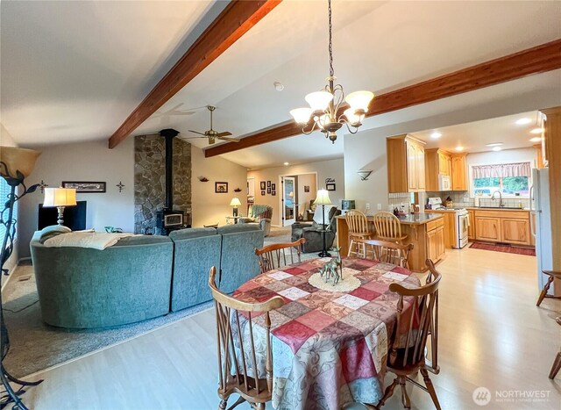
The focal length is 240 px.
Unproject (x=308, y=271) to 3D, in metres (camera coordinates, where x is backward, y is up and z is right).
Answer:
(-1.91, -0.53, 0.23)

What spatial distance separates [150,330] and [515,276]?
5036mm

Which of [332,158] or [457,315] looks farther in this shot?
[332,158]

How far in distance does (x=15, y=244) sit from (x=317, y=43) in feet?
21.4

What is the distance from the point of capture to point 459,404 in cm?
153

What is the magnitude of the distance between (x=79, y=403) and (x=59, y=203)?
292 centimetres

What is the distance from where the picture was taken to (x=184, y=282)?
2.79 meters

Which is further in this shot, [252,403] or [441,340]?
[441,340]

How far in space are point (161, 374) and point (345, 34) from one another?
3410 millimetres

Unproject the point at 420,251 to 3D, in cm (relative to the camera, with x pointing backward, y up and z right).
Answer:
(-394, -76, 229)

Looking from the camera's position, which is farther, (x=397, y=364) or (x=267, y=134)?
(x=267, y=134)

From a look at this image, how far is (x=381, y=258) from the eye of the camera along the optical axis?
244cm

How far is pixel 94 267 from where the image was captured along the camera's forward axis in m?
2.32

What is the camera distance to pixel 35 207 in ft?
17.0

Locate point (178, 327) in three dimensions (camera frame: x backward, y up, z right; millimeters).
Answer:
(-2477, -1251, -1049)

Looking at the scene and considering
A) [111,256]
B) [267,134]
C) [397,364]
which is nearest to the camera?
[397,364]

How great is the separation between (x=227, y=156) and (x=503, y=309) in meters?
8.04

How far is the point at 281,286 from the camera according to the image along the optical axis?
161 cm

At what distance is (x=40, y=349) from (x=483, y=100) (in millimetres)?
5565

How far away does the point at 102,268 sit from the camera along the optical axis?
7.68ft

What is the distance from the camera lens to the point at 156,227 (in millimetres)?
6875

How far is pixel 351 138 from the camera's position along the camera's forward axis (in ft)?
15.6

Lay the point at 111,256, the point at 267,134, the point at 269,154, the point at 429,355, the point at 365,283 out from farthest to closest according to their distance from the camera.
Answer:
the point at 269,154, the point at 267,134, the point at 111,256, the point at 429,355, the point at 365,283
